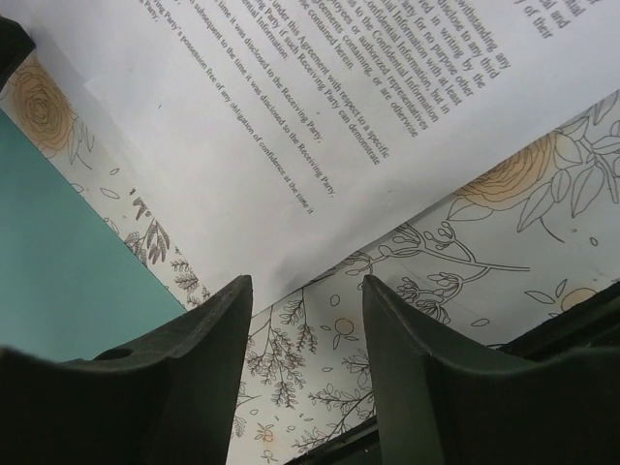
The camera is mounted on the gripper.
Q1. What is the projected distance from the fingertips to the thin teal-green folder at (78,295) along the approach direction (m)?
A1. approx. 0.044 m

Q2. Estimate depth: the sheet at (315,121). (Unit: m)
A2. approx. 0.149 m

Q3. Is the thin teal-green folder at (78,295) left or right of the robot hand?
A3. left

Q4. Could you tell me how far to the left or right the sheet at (315,121) is from the fingers (m)?
A4. right 0.003 m

